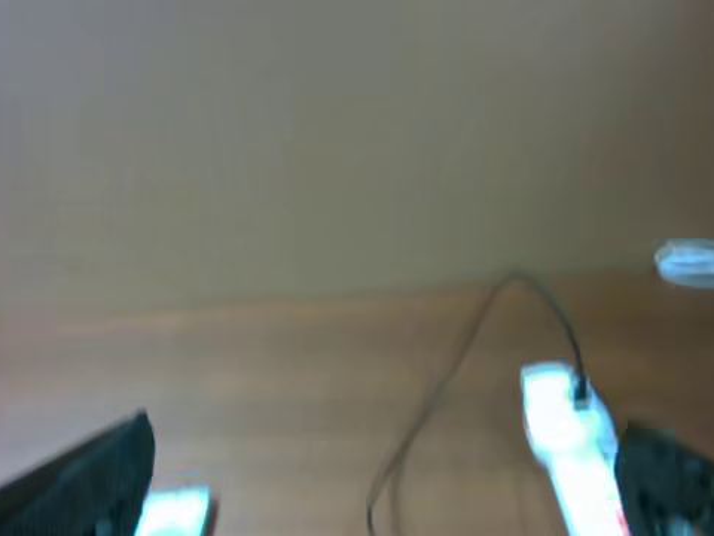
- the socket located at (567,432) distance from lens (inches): 15
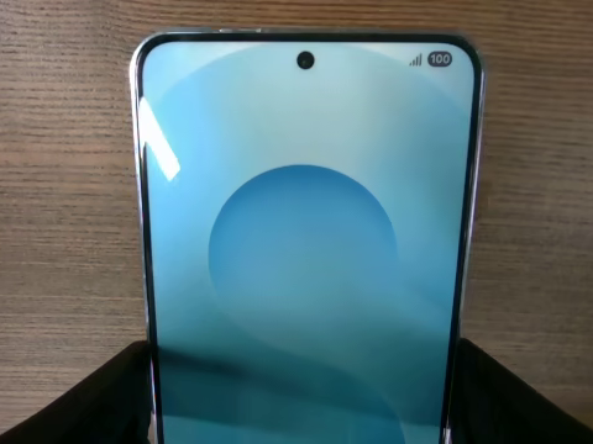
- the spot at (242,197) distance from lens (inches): 3
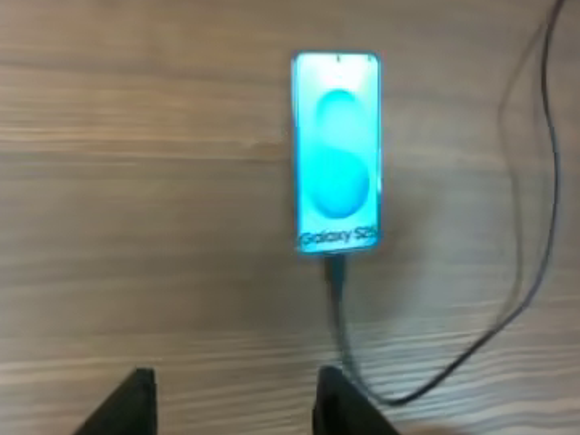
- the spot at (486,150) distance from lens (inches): 18
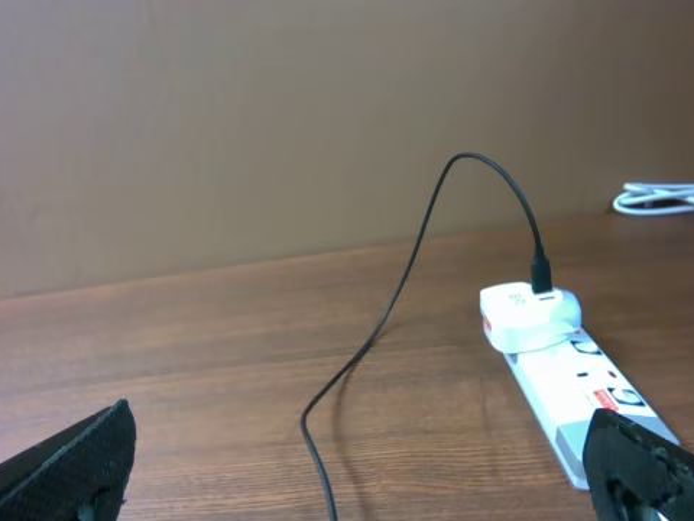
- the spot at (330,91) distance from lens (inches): 22
